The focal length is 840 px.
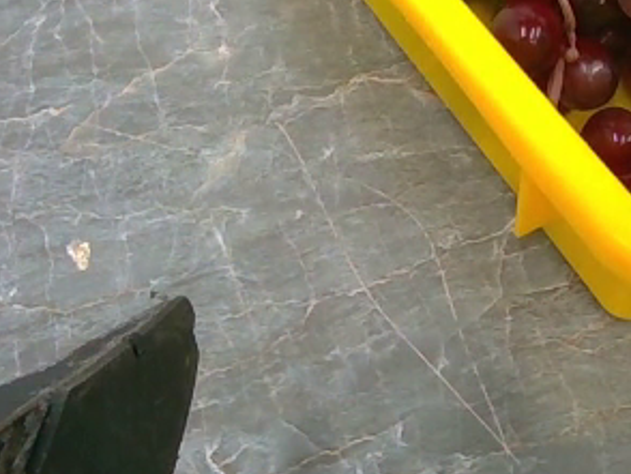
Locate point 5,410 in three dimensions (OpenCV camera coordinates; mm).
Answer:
(-34, 19, 102)

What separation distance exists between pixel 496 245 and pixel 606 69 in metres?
0.059

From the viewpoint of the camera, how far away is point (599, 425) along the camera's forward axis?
0.694 ft

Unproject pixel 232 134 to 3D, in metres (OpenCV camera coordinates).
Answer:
(-0.025, -0.033, 0.276)

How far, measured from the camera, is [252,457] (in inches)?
8.74

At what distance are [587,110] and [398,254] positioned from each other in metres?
0.069

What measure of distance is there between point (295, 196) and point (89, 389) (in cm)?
15.2

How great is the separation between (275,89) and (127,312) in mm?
88

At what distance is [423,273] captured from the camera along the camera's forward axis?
241 mm

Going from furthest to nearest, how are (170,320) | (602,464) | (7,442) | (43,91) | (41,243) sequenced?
(43,91) > (41,243) > (602,464) > (170,320) > (7,442)

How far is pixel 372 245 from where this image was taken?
248 millimetres

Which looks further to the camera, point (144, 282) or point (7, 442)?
point (144, 282)

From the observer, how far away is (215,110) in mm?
283

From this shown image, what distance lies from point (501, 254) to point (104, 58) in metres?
0.153

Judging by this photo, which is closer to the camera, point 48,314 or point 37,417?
point 37,417

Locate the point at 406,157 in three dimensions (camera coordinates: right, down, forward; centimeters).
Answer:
(2.9, -2.5, 26.3)

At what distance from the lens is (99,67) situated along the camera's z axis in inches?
11.77

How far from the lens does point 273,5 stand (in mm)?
304

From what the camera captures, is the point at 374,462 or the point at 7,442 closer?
the point at 7,442

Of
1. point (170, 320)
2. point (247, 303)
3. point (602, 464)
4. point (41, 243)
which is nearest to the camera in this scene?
point (170, 320)

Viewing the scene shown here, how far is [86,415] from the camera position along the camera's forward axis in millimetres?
114

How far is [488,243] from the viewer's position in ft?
0.798

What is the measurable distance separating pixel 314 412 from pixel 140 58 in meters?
0.142
